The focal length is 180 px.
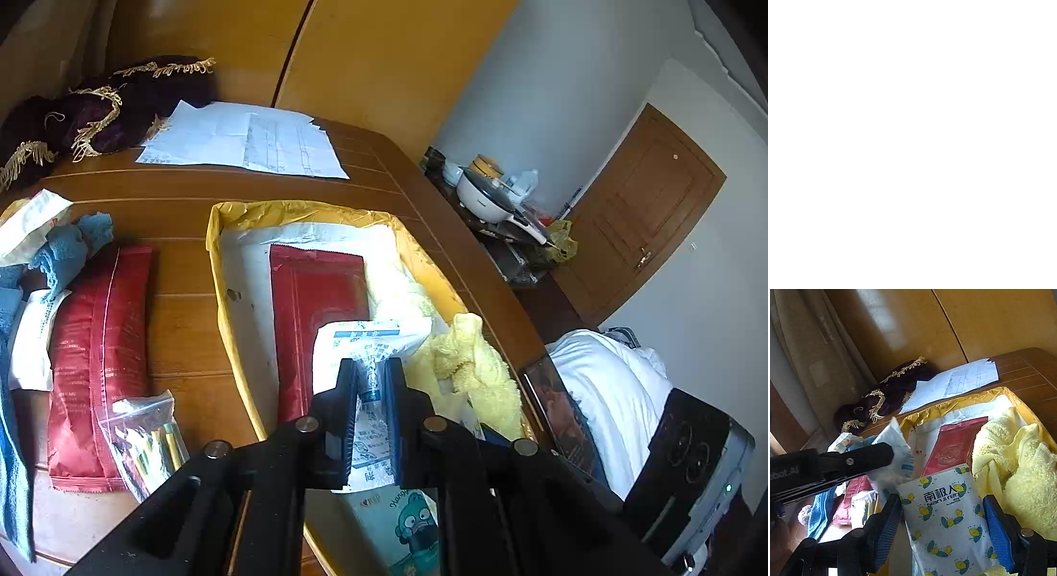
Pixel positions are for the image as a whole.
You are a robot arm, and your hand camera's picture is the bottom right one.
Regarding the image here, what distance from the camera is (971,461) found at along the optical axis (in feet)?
0.664

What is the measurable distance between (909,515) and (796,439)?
1.787 feet

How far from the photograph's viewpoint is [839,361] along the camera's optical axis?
630mm

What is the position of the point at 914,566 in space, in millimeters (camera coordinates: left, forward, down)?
(3, 130, 119)

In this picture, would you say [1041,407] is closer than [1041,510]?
No

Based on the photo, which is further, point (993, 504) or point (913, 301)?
point (913, 301)

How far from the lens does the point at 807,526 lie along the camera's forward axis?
306 millimetres

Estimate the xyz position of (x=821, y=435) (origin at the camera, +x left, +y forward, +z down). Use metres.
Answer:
(0.324, 0.578, 0.002)

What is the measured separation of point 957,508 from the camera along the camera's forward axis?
0.103 m

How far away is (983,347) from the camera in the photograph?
0.596m

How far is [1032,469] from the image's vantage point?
4.13 inches

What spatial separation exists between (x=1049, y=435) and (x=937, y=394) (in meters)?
0.370

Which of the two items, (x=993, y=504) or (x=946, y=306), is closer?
(x=993, y=504)

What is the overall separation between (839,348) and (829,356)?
7.1 cm

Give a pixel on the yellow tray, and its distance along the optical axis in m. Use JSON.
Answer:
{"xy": [996, 393], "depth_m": 0.271}

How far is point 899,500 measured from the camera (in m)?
0.112

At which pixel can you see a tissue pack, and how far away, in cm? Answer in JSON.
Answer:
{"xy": [948, 521], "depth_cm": 9.9}

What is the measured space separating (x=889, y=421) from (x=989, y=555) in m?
0.462

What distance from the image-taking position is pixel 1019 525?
7.0 centimetres
